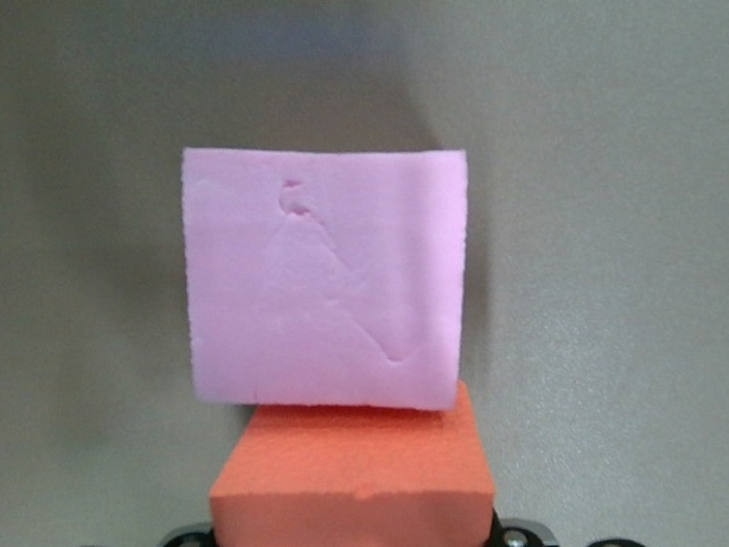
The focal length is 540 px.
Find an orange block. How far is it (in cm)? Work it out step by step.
Location: (352, 511)
Endpoints: (216, 530), (493, 498)
Apparent size = √((493 - 216)² + (530 - 498)²) = 279 px
Actual size ≈ 5.9 cm
Distance from the camera = focal length × actual size / apparent size = 540 × 5.9 / 279 = 11.4 cm
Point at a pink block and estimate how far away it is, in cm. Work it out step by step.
Location: (324, 258)
Endpoints: (187, 278), (461, 279)
Apparent size = √((461 - 187)² + (279 - 278)²) = 274 px
Actual size ≈ 6.4 cm
Distance from the camera = focal length × actual size / apparent size = 540 × 6.4 / 274 = 12.6 cm
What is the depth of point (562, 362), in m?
0.185
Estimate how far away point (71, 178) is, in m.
0.180
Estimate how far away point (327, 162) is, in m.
0.120
